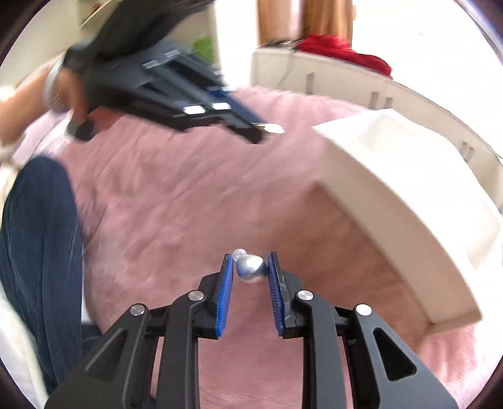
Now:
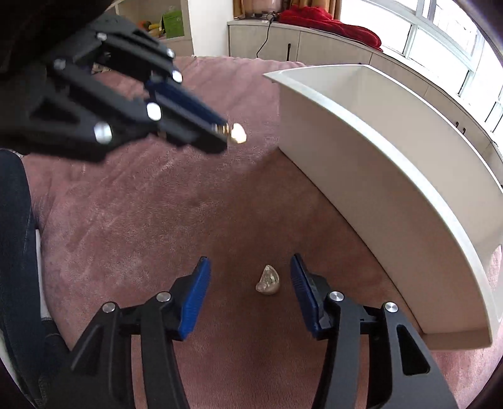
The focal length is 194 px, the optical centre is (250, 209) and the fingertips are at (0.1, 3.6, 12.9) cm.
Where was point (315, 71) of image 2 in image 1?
[348, 121]
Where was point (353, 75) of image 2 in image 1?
[376, 121]
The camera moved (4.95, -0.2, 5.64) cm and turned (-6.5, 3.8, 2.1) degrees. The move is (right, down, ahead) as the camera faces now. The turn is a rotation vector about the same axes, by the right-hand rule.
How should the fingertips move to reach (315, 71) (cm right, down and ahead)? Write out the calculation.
In image 1: (348, 121)
Lens distortion: too large to triangulate
Depth ≈ 16.0 cm
Right of the camera ≈ 6.9 cm
Down from the camera ≈ -14.8 cm
From the fingertips = (right, down, depth) - fingertips = (6.9, -14.8, 16.0) - (0.1, 3.6, 12.9) = (6.8, -18.4, 3.1) cm
Between the fingers? no
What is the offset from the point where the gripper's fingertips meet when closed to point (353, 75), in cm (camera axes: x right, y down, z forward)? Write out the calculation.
In image 1: (376, 121)
Lens distortion: too large to triangulate
Depth ≈ 18.4 cm
Right of the camera ≈ 13.7 cm
Down from the camera ≈ -17.8 cm
From the fingertips = (right, down, depth) - fingertips = (13.7, -17.8, 18.4) - (0.1, 3.6, 12.9) = (13.6, -21.4, 5.5) cm
Between the fingers? no
